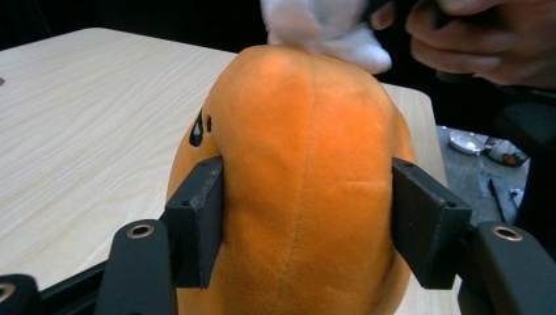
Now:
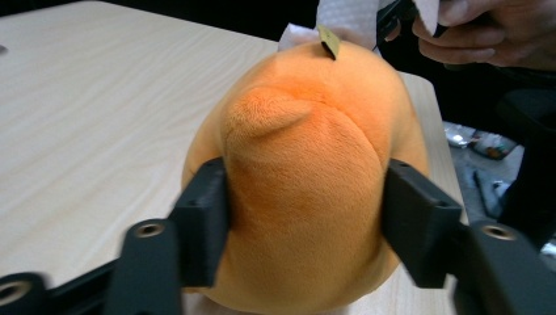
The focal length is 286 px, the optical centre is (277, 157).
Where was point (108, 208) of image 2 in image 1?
[80, 245]
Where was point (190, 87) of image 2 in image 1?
[178, 112]
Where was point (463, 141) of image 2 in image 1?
[476, 148]
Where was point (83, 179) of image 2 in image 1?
[59, 214]
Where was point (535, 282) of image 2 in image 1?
on the gripper
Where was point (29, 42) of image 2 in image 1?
[27, 73]
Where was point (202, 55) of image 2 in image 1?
[194, 78]
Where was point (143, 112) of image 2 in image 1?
[128, 140]
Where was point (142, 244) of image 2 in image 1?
on the gripper
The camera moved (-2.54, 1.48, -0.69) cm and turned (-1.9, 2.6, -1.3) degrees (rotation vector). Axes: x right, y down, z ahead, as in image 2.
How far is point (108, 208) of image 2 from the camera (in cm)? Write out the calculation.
Match in image 1: (80, 245)
Lens distortion: small
With the camera's turn undone = (80, 245) rotated by (1.9, -2.6, 1.3) degrees = (60, 233)
Disparity in x = 60 - 108 = -48 px
Pixels from centre = 60 - 277 = -217 px
Depth = (focal length · move right - pixels from centre · move ahead) / disparity = (286 · (-2.54) - (-217) · (-0.69)) / (-48) = (-726.44 - 149.73) / (-48) = -876.17 / (-48) = 18.3 cm
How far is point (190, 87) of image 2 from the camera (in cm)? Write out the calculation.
Match in image 1: (178, 112)
Lens distortion: small
With the camera's turn undone = (178, 112) rotated by (1.9, -2.6, 1.3) degrees = (164, 99)
Disparity in x = 164 - 190 = -26 px
Pixels from centre = 164 - 277 = -113 px
Depth = (focal length · move right - pixels from centre · move ahead) / disparity = (286 · (-2.54) - (-113) · (-0.69)) / (-26) = (-726.44 - 77.97) / (-26) = -804.41 / (-26) = 30.9 cm
